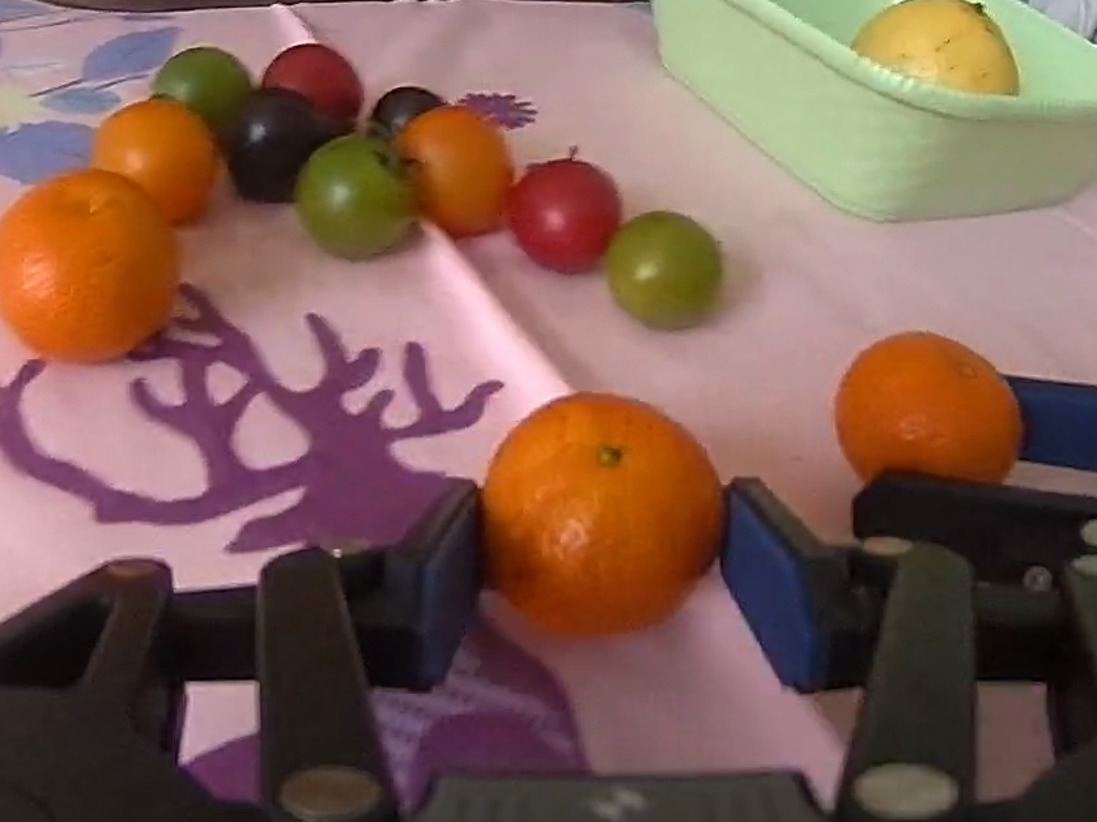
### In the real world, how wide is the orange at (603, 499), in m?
0.037 meters.

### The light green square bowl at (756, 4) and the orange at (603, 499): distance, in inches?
7.6 inches.

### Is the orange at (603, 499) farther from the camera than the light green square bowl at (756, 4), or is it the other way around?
The light green square bowl.

